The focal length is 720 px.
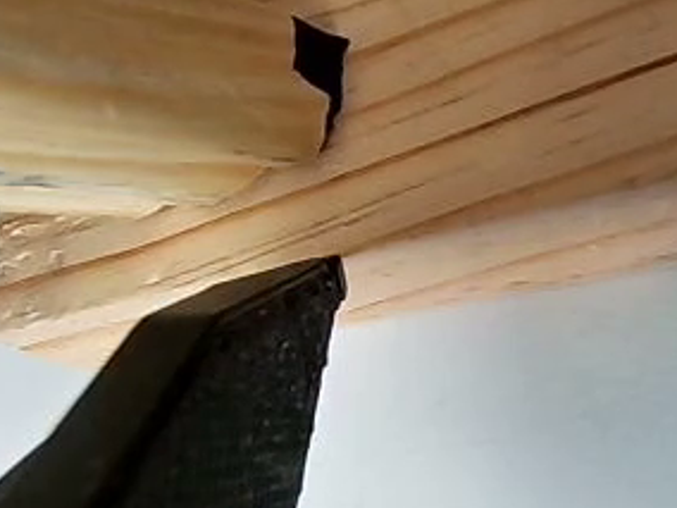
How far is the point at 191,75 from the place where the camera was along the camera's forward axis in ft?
0.327

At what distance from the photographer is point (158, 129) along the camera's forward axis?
99mm

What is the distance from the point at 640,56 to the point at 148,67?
0.061 meters

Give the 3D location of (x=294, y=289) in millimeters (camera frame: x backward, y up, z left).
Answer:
(-89, -4, 5)

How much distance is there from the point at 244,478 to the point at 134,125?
45mm

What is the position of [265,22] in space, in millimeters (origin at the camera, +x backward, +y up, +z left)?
(-111, 34, 10)

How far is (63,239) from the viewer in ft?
0.467

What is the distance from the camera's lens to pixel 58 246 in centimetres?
14.3

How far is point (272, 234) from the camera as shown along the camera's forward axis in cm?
11.6

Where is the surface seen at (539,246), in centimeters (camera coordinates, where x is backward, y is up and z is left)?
(-10.0, 0.1, -2.8)

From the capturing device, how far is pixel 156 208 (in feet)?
0.410

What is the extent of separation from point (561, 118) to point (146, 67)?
52 mm

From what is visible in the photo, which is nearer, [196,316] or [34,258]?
[196,316]

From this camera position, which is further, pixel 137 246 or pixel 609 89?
pixel 137 246

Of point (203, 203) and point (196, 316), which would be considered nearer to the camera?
point (196, 316)

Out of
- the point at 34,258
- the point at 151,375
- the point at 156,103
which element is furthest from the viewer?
the point at 34,258

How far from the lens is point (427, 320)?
12.6cm

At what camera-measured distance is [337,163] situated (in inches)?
4.38

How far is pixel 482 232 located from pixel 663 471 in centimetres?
4.3

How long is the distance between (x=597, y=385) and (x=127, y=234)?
8.1 centimetres

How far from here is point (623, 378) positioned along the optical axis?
0.340 ft

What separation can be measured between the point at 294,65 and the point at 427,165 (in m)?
0.027

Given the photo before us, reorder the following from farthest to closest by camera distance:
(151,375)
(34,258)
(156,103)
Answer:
(34,258), (156,103), (151,375)
